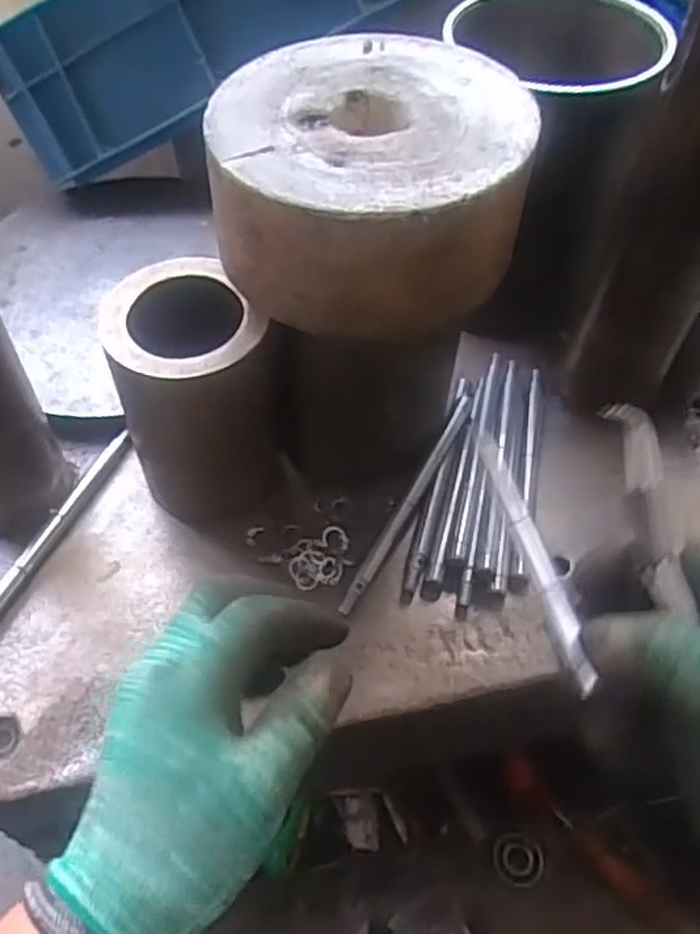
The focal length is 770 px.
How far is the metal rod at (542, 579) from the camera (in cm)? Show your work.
Edge pixels: (480, 429), (590, 696)
Physical span: about 12.7 cm
Apparent span = sqrt((590 - 480)^2 + (696 - 429)^2) = 289 px
Depth = focal length * physical span / apparent span = 770 * 12.7 / 289 = 33.8 cm
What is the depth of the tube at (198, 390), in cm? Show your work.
Edge pixels: (164, 261), (245, 514)
Physical span: about 15.3 cm
Apparent span = sqrt((245 - 164)^2 + (514 - 261)^2) = 266 px
Depth = focal length * physical span / apparent span = 770 * 15.3 / 266 = 44.3 cm
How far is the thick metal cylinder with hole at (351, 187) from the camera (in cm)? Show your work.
Edge pixels: (204, 144), (538, 144)
Physical span: about 15.9 cm
Apparent span = 538 - 204 = 334 px
Depth = focal length * physical span / apparent span = 770 * 15.9 / 334 = 36.7 cm
